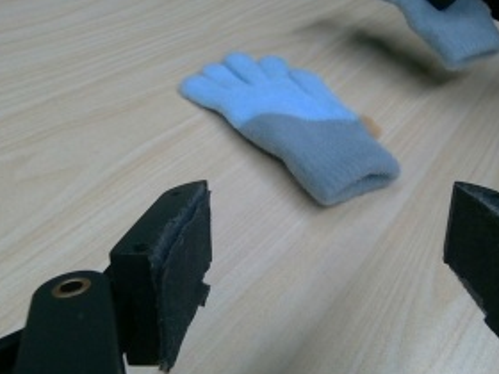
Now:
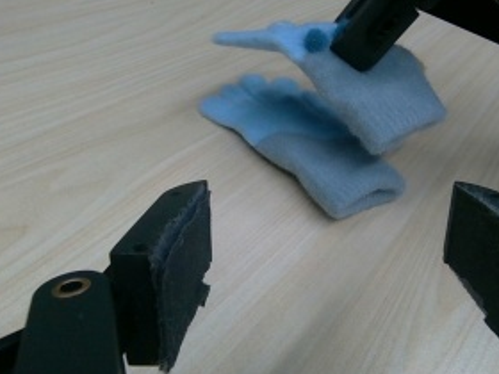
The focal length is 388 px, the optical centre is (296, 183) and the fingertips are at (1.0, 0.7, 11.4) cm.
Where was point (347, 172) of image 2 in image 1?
[338, 155]
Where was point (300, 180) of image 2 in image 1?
[287, 165]
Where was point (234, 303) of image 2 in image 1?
[215, 298]
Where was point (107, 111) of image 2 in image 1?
[80, 93]
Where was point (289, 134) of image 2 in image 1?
[276, 115]
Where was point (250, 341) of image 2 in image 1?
[232, 339]
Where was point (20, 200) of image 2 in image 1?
out of view
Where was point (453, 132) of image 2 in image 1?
[451, 113]
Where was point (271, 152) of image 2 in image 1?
[257, 135]
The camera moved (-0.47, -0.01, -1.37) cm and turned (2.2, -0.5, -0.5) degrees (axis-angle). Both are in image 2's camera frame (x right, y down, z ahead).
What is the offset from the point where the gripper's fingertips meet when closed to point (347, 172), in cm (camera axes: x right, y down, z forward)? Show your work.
Match in image 1: (338, 155)
Lens distortion: small
Corrected for the turn = (338, 155) rotated by (-2.2, 0.5, 0.5) degrees = (342, 170)
Parallax in x = 342 − 347 = -5 px, too small to triangulate
Estimated depth ≈ 20.4 cm
Right of the camera = (x − centre x) × depth / focal length = (347 − 296) × 20.4 / 388 = 2.7 cm
Down from the camera = (y − centre y) × depth / focal length = (172 − 183) × 20.4 / 388 = -0.6 cm
Offset = (right, down, depth) − fingertips = (2.7, -0.6, 20.4) − (1.0, 0.7, 11.4) = (1.7, -1.3, 9.0) cm
Is that point where the fingertips would close? no
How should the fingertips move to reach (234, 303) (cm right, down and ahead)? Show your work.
Match in image 1: (215, 298)
Lens distortion: small
Corrected for the turn = (215, 298) rotated by (-2.2, 0.5, 0.5) degrees = (216, 313)
Parallax in x = 216 − 234 = -18 px
Pixels from centre = 216 − 296 = -80 px
Depth = (focal length × move right − pixels from centre × move ahead) / parallax = (388 × (-0.47) − (-80) × (-1.37)) / (-18) = (-182.36 − 109.6) / (-18) = -291.96 / (-18) = 16.2 cm
Right of the camera = (x − centre x) × depth / focal length = (234 − 296) × 16.2 / 388 = -2.6 cm
Down from the camera = (y − centre y) × depth / focal length = (303 − 183) × 16.2 / 388 = 5.0 cm
Offset = (right, down, depth) − fingertips = (-2.6, 5.0, 16.2) − (1.0, 0.7, 11.4) = (-3.6, 4.3, 4.8) cm
Is that point where the fingertips would close? no
